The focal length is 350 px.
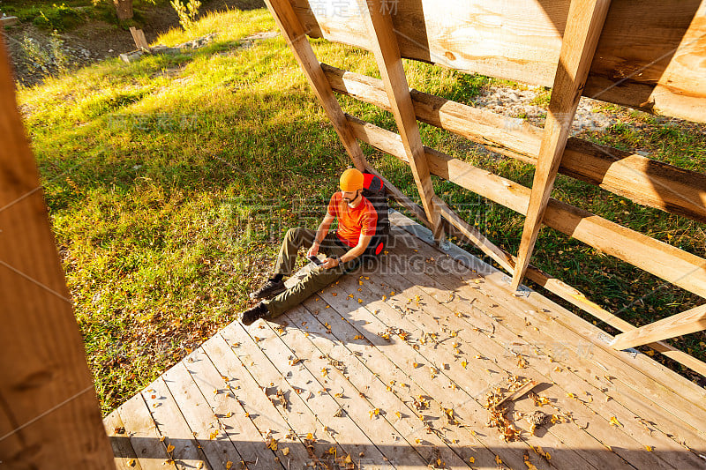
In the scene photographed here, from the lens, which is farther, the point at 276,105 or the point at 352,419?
the point at 276,105

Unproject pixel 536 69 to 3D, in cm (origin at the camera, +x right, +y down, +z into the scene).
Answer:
(109, -98, 210)

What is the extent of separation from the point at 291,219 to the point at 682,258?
5.20 metres

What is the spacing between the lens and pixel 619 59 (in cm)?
182

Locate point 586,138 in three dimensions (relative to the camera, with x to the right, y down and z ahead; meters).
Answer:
(4.67, -1.92, 7.08)

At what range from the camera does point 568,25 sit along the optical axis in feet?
5.68

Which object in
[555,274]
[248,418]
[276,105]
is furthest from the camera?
[276,105]

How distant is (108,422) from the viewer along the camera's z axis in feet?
11.3

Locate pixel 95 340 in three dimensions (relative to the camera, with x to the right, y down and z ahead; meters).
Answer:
(-3.50, 1.44, 4.81)

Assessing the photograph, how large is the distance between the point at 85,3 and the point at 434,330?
1181 inches

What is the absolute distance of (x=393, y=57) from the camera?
267 cm

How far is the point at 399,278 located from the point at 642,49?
3.22 metres

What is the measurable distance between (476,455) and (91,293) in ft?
18.8

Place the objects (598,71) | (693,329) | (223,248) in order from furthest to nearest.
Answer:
1. (223,248)
2. (693,329)
3. (598,71)

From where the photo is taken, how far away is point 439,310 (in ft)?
13.3

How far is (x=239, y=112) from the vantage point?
9.18 m

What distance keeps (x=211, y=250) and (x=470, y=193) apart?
4598 millimetres

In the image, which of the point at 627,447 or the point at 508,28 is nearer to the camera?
the point at 508,28

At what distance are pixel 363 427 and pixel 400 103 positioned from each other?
2872 millimetres

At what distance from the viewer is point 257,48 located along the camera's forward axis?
13.1m

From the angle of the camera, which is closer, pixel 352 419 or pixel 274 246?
pixel 352 419

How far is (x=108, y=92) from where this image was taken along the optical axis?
11.0 m

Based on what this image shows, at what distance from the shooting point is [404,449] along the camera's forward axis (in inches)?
120
